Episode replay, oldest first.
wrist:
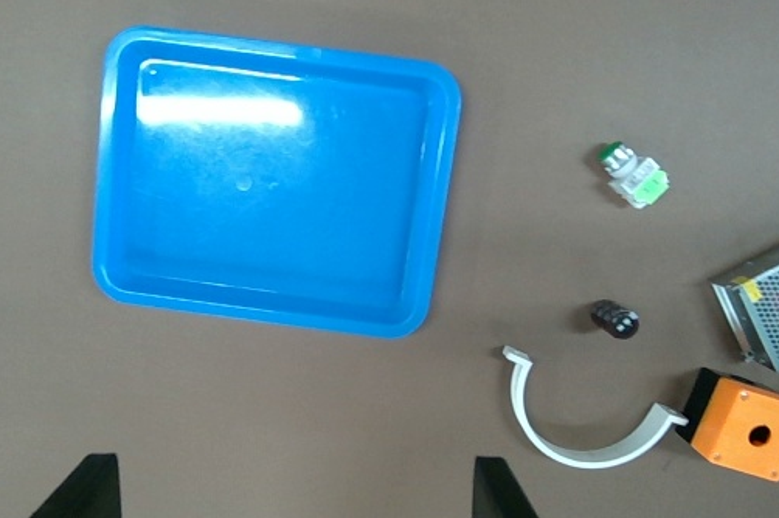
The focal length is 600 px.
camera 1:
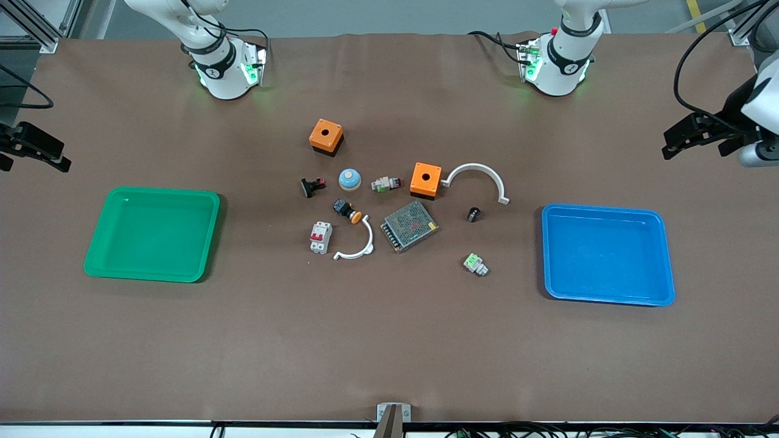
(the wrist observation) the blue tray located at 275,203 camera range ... 60 centimeters
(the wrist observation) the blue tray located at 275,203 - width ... 33 centimeters
